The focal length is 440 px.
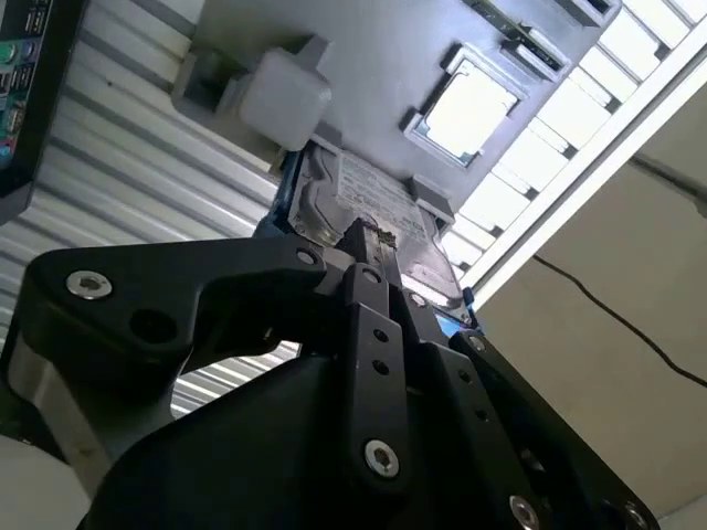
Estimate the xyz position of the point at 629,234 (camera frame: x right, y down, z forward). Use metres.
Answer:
(0.777, -0.079, 1.215)

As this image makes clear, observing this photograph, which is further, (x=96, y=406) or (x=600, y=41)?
(x=600, y=41)

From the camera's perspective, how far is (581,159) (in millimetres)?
322

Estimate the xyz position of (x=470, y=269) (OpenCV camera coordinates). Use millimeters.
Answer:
(101, 6, 374)

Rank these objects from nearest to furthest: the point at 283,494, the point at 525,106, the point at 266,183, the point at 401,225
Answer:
1. the point at 283,494
2. the point at 401,225
3. the point at 525,106
4. the point at 266,183

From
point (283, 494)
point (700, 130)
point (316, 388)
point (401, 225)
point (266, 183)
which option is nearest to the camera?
point (283, 494)

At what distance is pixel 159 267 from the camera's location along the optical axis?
0.083 meters

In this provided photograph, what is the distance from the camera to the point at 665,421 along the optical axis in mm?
1670

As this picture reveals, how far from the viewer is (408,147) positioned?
306mm

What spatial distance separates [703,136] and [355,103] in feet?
3.975

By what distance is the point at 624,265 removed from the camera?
4.181ft

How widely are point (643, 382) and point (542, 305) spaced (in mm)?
567

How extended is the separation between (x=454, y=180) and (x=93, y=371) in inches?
11.36

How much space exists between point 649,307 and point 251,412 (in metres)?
1.604

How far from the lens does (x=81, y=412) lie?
0.211 feet

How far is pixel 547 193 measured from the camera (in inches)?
13.25

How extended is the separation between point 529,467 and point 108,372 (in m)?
0.084

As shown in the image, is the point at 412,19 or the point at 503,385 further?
the point at 412,19

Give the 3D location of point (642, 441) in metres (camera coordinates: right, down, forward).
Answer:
(1.170, 0.717, 1.740)

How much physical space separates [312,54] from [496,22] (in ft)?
0.374

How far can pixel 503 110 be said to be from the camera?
0.282 meters

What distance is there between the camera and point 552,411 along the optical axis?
0.103 meters

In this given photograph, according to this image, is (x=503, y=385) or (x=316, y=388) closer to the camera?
(x=316, y=388)
